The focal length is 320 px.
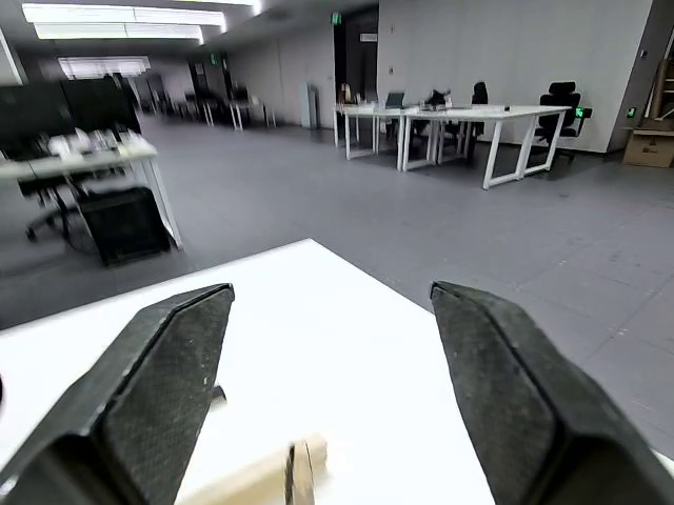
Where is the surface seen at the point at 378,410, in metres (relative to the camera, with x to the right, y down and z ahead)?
(0.049, 0.154, 0.356)

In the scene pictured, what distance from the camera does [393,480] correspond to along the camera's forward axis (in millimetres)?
292

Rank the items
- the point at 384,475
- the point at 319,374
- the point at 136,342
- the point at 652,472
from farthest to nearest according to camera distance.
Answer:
the point at 319,374 > the point at 384,475 > the point at 136,342 > the point at 652,472

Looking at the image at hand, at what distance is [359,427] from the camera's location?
34.0 cm

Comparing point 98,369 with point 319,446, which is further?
point 319,446

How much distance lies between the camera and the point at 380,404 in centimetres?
36.2

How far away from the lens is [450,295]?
0.289 feet

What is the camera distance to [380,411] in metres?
0.35

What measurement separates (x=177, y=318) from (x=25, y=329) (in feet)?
2.28

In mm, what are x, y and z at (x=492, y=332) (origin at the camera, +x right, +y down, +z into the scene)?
(33, 13, 67)

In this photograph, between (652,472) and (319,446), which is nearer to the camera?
(652,472)

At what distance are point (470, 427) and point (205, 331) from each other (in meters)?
0.07

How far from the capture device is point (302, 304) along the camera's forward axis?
54.6 centimetres

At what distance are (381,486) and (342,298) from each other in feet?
0.99

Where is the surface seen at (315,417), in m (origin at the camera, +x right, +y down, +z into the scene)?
(-0.021, 0.161, 0.355)

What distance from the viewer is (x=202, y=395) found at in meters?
0.08

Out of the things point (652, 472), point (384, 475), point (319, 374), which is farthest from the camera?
point (319, 374)

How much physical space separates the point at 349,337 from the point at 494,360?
40.6 cm

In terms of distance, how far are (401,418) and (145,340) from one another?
0.34 meters

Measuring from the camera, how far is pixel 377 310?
513 millimetres

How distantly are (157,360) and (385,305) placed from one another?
18.71 inches

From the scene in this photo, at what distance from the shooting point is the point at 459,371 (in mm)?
81
